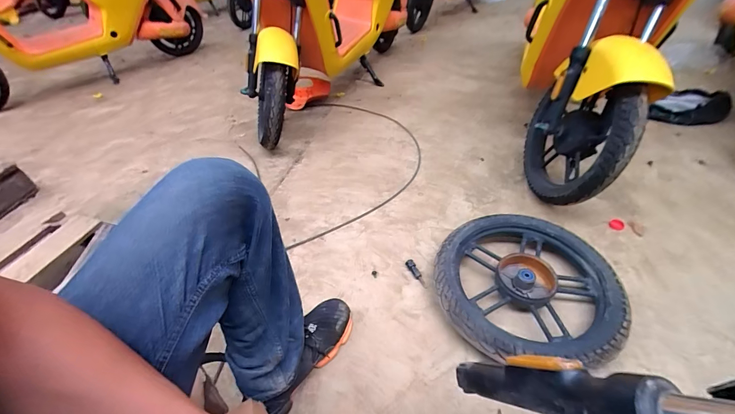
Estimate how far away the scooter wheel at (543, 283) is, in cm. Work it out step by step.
Edges: (435, 291), (625, 291)
Real span ≈ 42.2 cm
Span in the image = 625 - 435 = 190 px
Focal length ≈ 320 px
Depth = focal length * real span / span in the image = 320 * 42.2 / 190 = 71.1 cm
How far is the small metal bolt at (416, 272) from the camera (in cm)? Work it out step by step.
Edges: (408, 259), (423, 286)
Real span ≈ 7.5 cm
Span in the image = sqrt((423 - 408)^2 + (286 - 259)^2) = 31 px
Depth = focal length * real span / span in the image = 320 * 7.5 / 31 = 77.4 cm
